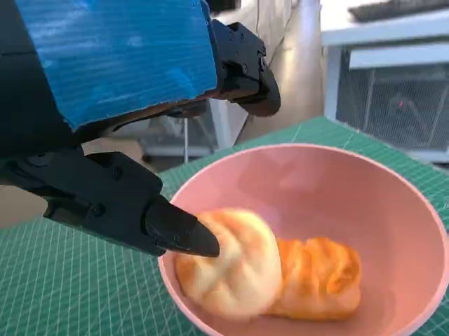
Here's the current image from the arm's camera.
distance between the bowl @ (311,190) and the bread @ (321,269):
10.4 cm
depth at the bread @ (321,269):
18.9 cm
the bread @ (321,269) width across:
5.2 cm
